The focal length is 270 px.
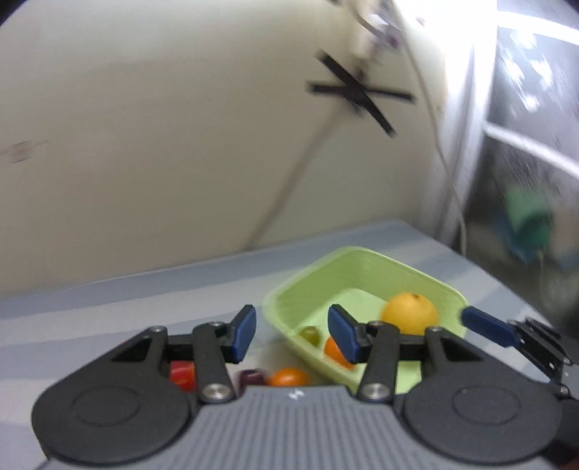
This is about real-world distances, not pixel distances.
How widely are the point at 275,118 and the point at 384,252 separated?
27.3 cm

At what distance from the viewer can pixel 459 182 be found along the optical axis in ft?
1.70

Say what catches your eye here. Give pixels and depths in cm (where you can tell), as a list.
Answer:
- yellow citrus [410, 313]: 22.8 cm
- small orange fruit [288, 377]: 20.1 cm
- small green tomato [310, 334]
- orange mandarin [335, 353]
- dark plum [252, 378]: 19.8 cm
- red fruit [182, 374]: 18.1 cm

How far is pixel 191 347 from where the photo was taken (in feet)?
0.29

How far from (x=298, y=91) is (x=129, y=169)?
249mm

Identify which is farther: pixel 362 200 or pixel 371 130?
pixel 362 200

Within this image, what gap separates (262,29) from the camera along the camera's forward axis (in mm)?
261

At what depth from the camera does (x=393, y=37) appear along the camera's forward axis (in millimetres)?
269

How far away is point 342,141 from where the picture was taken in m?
0.40

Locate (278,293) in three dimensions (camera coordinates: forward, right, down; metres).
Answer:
(0.251, -0.016, 0.042)

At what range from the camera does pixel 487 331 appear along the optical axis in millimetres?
161

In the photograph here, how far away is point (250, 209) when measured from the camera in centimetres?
39.4

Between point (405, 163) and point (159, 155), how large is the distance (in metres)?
0.44

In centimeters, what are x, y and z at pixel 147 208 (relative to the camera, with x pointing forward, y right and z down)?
(31.8, -19.7, -5.3)

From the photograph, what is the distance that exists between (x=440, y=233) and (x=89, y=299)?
718 mm

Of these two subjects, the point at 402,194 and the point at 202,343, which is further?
the point at 402,194

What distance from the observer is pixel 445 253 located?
0.44 meters
